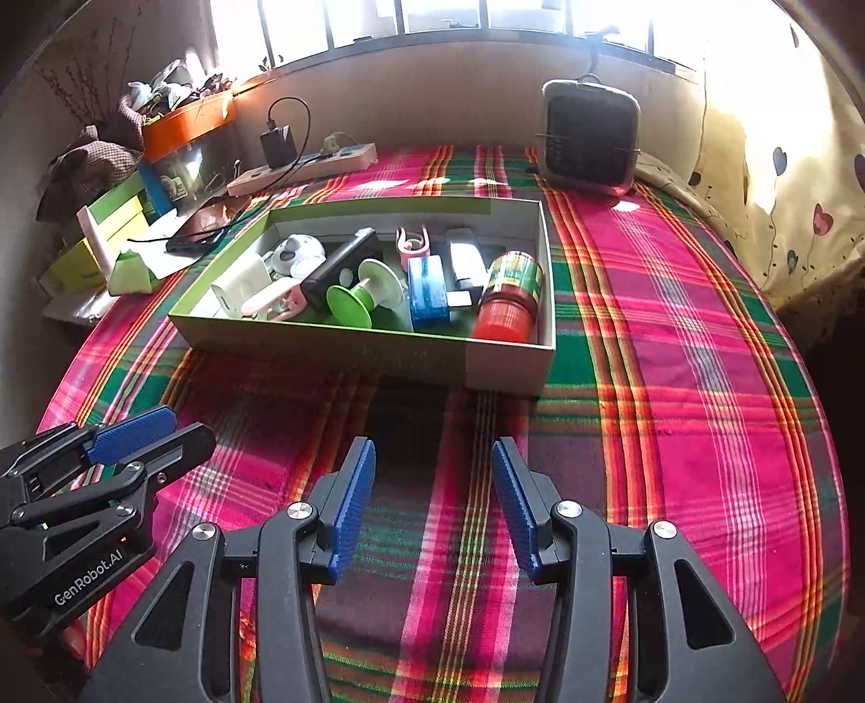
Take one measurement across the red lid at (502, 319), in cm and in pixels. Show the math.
Real span: about 2.6 cm
Edges: (478, 317), (532, 323)
Span in pixels = sqrt((532 - 478)^2 + (323 - 317)^2) = 54 px
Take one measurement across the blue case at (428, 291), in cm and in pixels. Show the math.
Real span: about 2.1 cm
Edges: (409, 294), (446, 289)
Span in pixels = sqrt((446 - 409)^2 + (294 - 289)^2) = 37 px
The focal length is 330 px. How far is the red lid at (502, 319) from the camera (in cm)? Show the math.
Depth = focal length * real span / span in pixels = 330 * 2.6 / 54 = 15.9 cm
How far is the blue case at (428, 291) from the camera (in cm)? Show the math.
Depth = focal length * real span / span in pixels = 330 * 2.1 / 37 = 18.7 cm
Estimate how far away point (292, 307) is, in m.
0.203
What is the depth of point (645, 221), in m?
0.273
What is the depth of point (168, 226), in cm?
30.8
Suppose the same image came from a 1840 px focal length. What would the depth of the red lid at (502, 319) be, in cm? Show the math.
Depth = focal length * real span / span in pixels = 1840 * 2.6 / 54 = 88.6 cm
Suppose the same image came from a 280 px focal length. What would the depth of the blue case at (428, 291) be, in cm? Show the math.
Depth = focal length * real span / span in pixels = 280 * 2.1 / 37 = 15.9 cm
